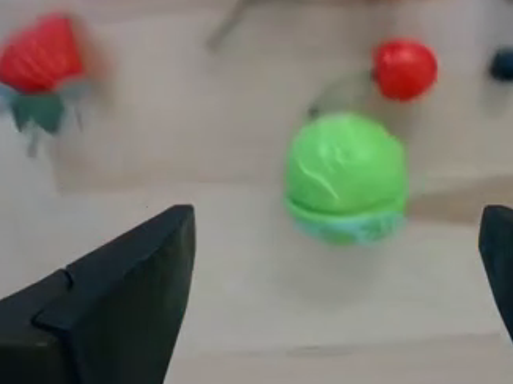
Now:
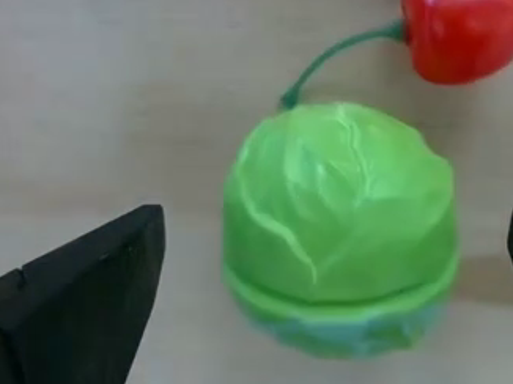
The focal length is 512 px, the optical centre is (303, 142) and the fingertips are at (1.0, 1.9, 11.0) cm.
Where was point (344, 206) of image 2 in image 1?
[348, 165]
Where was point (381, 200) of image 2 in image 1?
[366, 161]
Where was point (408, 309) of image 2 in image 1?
[382, 214]
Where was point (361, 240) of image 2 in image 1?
[357, 180]
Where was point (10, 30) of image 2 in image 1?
[160, 86]
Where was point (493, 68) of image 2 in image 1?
[421, 91]
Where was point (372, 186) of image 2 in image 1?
[361, 155]
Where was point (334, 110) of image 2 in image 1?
[339, 117]
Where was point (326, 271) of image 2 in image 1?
[341, 196]
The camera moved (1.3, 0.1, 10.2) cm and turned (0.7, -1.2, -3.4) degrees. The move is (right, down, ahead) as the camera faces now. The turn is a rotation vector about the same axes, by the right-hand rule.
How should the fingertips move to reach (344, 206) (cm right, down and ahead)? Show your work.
Same point in image 1: (348, 165)
Lens distortion: small
With the camera's turn undone = (348, 165) rotated by (-0.7, 1.2, 3.4) degrees = (357, 174)
Disparity in y = 174 - 206 = -32 px
Pixels from centre = 174 - 142 = 32 px
Depth = (focal length * move down - pixels from centre * move ahead) / disparity = (512 * 0.1 - 32 * 10.2) / (-32) = (51.2 - 326.4) / (-32) = -275.2 / (-32) = 8.6 cm
Right of the camera = (x - centre x) * depth / focal length = (344 - 303) * 8.6 / 512 = 0.7 cm
Down from the camera = (y - centre y) * depth / focal length = (206 - 142) * 8.6 / 512 = 1.1 cm
Offset = (right, down, depth) - fingertips = (0.7, 1.1, 8.6) - (1.0, 1.9, 11.0) = (-0.3, -0.8, -2.4) cm
Would closing now pinch that exact spot? maybe
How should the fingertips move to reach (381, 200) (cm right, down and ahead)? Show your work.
Same point in image 1: (366, 161)
Lens distortion: small
With the camera's turn undone = (366, 161) rotated by (-0.7, 1.2, 3.4) degrees = (376, 171)
Disparity in y = 171 - 200 = -29 px
Pixels from centre = 171 - 142 = 29 px
Depth = (focal length * move down - pixels from centre * move ahead) / disparity = (512 * 0.1 - 29 * 10.2) / (-29) = (51.2 - 295.8) / (-29) = -244.6 / (-29) = 8.4 cm
Right of the camera = (x - centre x) * depth / focal length = (381 - 303) * 8.4 / 512 = 1.3 cm
Down from the camera = (y - centre y) * depth / focal length = (200 - 142) * 8.4 / 512 = 1.0 cm
Offset = (right, down, depth) - fingertips = (1.3, 1.0, 8.4) - (1.0, 1.9, 11.0) = (0.3, -0.9, -2.6) cm
Would closing now pinch that exact spot? maybe
